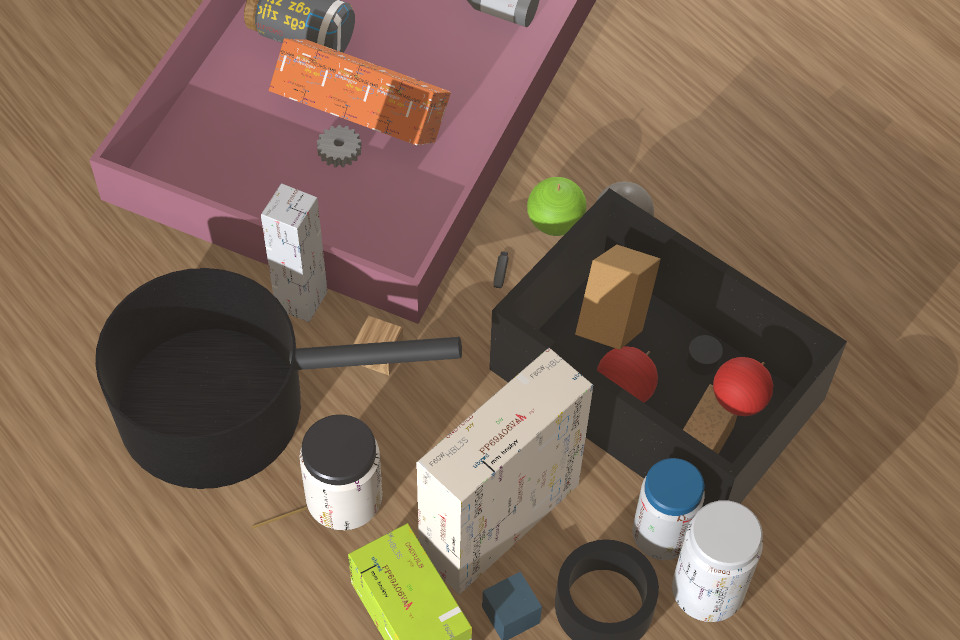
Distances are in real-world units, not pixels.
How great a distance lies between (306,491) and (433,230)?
1.234ft

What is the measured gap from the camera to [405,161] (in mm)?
1981

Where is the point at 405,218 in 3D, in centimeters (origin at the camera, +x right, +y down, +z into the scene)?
(-8.5, -11.5, 193.9)

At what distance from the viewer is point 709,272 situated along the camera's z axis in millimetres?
1784

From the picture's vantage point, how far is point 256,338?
6.069 ft

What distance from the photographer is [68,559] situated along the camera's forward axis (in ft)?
5.623

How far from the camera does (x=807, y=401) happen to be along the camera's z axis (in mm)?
1737

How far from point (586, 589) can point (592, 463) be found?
0.142m

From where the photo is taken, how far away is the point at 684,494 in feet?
5.363

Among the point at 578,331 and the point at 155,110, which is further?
the point at 155,110

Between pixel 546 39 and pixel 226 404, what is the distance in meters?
0.621

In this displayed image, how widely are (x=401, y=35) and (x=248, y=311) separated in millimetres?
460

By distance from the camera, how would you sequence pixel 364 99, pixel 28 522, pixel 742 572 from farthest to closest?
pixel 364 99 > pixel 28 522 > pixel 742 572

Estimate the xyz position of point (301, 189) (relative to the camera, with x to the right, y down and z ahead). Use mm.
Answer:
(-205, -150, 1958)

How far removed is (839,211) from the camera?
1.958 m

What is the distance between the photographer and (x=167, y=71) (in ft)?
6.466

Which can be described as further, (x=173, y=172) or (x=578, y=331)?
(x=173, y=172)
